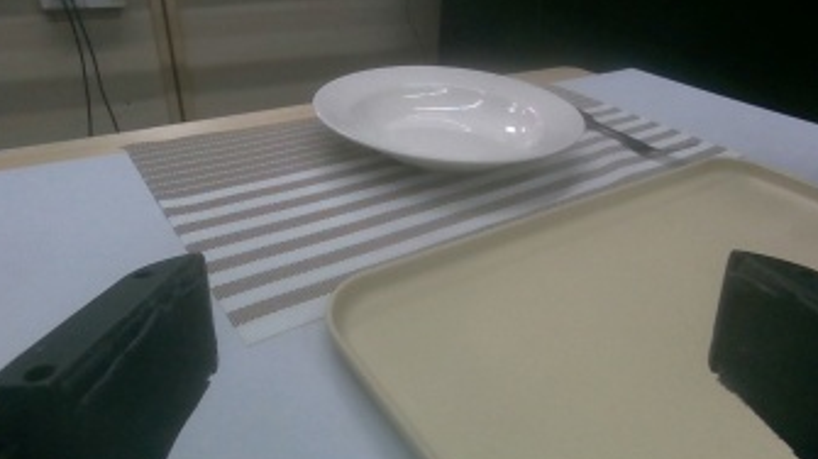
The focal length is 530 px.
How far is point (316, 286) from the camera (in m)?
0.277
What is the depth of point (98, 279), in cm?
27.1
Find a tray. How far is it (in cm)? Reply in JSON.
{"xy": [575, 313], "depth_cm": 26.8}
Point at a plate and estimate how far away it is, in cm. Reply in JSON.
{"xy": [445, 111], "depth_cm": 48.3}
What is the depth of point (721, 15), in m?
0.867
